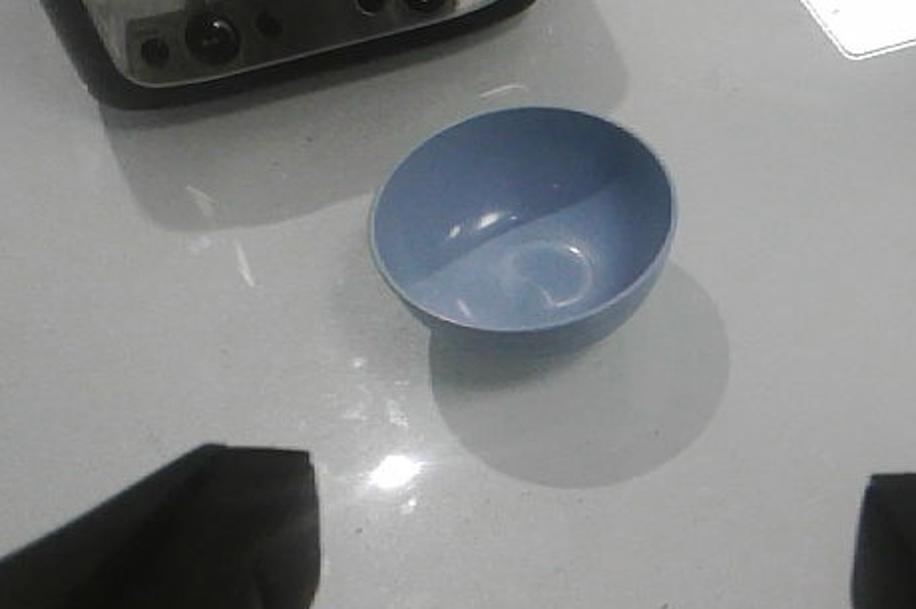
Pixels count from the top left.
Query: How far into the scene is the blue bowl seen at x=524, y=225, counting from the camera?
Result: Approx. 481 mm
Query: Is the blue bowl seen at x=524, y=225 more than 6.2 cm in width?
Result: Yes
